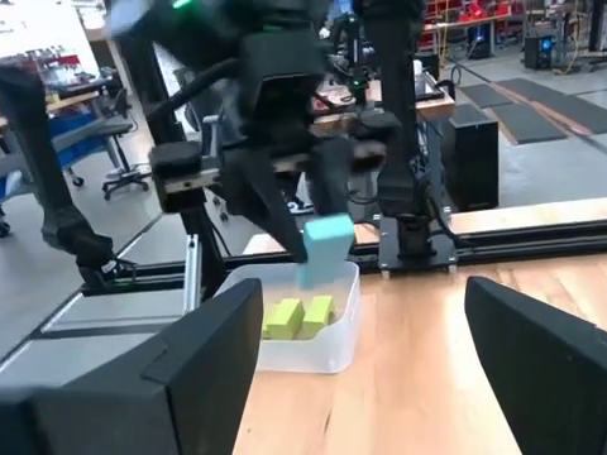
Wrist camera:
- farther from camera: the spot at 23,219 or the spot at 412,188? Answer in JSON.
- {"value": "spot at 23,219"}
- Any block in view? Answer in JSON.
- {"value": true}
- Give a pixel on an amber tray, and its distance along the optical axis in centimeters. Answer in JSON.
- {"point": null, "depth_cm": null}
